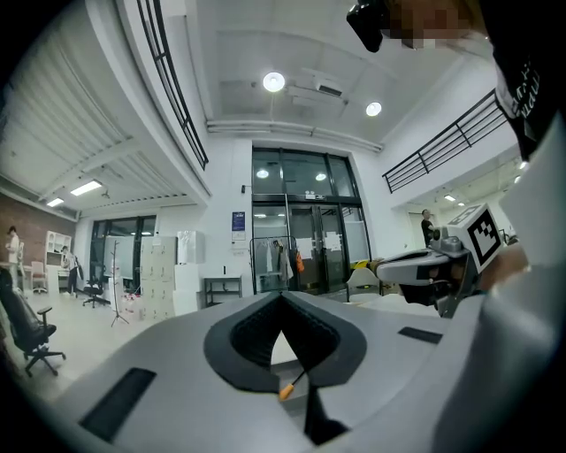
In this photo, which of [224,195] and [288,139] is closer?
[224,195]

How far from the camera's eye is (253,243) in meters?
3.010

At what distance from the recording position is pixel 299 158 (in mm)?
4101

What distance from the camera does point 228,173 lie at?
316.6 centimetres

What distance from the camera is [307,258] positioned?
3325mm

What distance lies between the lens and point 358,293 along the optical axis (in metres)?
2.938

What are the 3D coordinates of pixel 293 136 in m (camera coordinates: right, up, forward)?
(0.419, 2.931, 3.820)

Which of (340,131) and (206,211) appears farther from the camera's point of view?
(340,131)

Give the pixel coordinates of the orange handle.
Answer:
(287, 391)

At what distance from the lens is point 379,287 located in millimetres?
1469

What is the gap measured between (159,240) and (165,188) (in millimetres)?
1128

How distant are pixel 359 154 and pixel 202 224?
567.2 cm

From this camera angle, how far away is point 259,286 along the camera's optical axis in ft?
9.592

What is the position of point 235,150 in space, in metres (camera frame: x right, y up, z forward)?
(-1.258, 2.160, 3.368)

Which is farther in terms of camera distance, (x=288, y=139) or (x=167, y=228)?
(x=288, y=139)

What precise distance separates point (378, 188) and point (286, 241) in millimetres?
3852

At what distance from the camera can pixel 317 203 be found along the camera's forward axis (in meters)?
3.718

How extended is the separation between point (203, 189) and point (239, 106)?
3.127 m
